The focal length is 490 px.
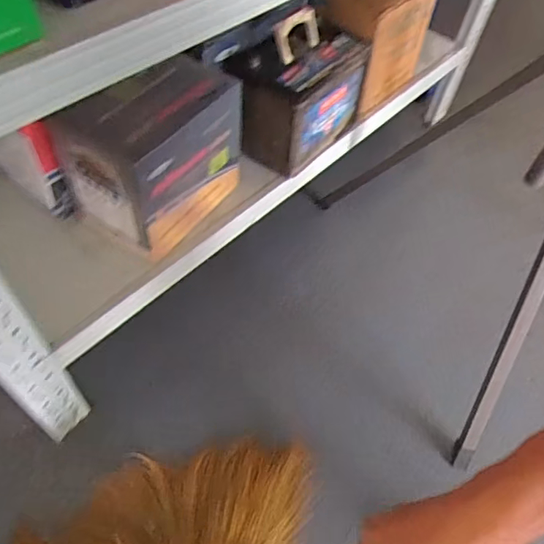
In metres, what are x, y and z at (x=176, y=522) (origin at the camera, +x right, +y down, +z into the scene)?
(-0.176, 0.462, 0.899)

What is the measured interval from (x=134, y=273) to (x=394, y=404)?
66.2 cm

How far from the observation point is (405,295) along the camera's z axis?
1.327 metres

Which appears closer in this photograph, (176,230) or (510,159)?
(176,230)

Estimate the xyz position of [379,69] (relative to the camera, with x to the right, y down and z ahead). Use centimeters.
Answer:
(23.9, -45.3, 108.7)

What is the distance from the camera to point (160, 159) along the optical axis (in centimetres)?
74.6

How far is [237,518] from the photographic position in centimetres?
89.2

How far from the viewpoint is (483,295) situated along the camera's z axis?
1.296 m

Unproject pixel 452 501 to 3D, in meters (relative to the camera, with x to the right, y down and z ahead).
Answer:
(0.123, 0.156, 0.331)

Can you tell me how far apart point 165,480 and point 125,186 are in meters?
0.563

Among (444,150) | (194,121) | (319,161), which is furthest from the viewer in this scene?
(444,150)

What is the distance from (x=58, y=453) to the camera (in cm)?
96.1

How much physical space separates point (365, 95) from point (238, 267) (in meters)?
0.512

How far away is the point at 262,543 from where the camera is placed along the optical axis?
87.1 centimetres

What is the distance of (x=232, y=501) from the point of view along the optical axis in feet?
2.972

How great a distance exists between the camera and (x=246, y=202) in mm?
1012

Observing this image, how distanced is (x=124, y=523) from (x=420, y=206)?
102.1cm

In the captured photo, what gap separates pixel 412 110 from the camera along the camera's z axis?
149.6 centimetres

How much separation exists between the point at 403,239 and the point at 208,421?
2.284 feet

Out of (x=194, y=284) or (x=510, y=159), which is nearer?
(x=194, y=284)

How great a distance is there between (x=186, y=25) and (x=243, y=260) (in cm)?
72.4

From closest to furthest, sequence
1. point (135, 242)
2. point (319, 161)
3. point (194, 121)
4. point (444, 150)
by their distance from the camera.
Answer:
point (194, 121)
point (135, 242)
point (319, 161)
point (444, 150)

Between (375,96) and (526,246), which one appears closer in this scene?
(375,96)
